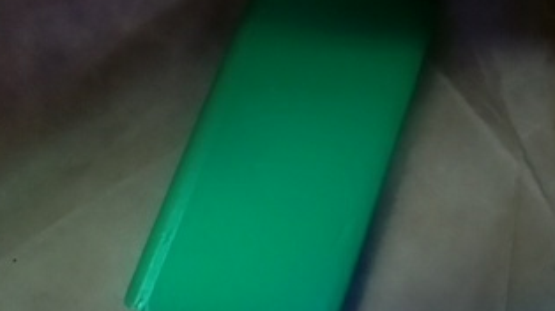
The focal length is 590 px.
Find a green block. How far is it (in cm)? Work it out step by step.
Pixel: (246, 265)
Opposite edges: (198, 122), (381, 188)
Span in the image = √((381 − 198)² + (188 − 122)²) = 195 px
Actual span ≈ 3.0 cm
Depth = focal length × actual span / span in the image = 590 × 3.0 / 195 = 9.1 cm
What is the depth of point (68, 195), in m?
0.106
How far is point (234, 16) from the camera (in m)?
0.109
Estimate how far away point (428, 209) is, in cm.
10.1
